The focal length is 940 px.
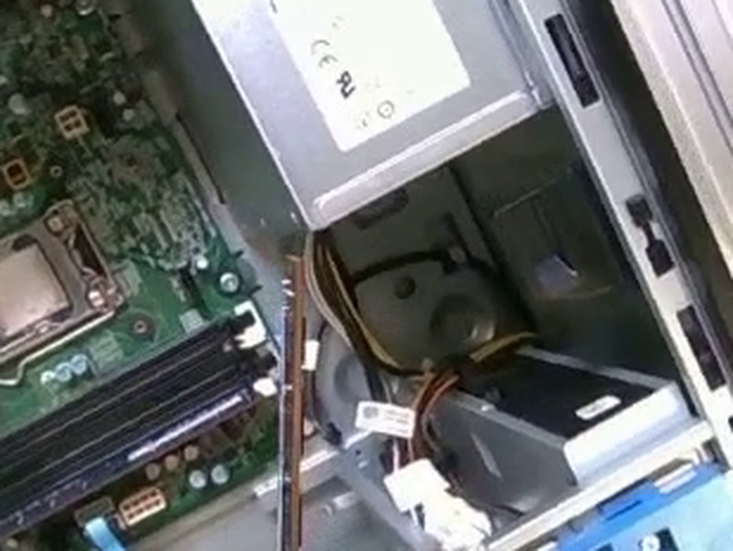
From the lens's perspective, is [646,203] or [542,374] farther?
[542,374]

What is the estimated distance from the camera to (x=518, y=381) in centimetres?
36.8

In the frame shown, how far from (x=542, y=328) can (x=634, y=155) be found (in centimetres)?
15.2

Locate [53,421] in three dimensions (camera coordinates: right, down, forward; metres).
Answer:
(-0.133, 0.062, 0.383)

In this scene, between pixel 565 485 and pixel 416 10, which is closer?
pixel 416 10

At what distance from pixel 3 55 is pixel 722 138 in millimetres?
332

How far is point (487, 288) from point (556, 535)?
0.17 metres

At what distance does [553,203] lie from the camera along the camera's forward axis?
0.29 meters

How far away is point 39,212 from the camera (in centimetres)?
38.4

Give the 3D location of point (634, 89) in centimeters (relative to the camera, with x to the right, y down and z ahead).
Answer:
(7.3, -5.1, 28.0)

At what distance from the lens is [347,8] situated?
271 mm

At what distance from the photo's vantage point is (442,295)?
0.44 meters

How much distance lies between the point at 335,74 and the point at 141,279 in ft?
0.54

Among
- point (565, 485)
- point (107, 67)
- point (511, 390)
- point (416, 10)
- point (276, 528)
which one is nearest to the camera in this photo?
point (416, 10)

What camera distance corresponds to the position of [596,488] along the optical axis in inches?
11.28

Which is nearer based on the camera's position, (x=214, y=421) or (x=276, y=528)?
(x=214, y=421)

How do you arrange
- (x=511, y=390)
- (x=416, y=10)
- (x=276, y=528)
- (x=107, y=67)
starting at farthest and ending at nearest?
(x=276, y=528) → (x=107, y=67) → (x=511, y=390) → (x=416, y=10)

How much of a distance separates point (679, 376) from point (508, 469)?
82 mm

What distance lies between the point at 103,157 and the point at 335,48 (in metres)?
0.16

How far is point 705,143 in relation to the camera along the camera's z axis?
1.560ft

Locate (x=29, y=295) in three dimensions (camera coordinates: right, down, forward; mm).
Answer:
(-142, 8, 380)

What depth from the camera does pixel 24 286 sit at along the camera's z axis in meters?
0.38

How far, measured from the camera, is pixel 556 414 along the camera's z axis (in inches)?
12.51
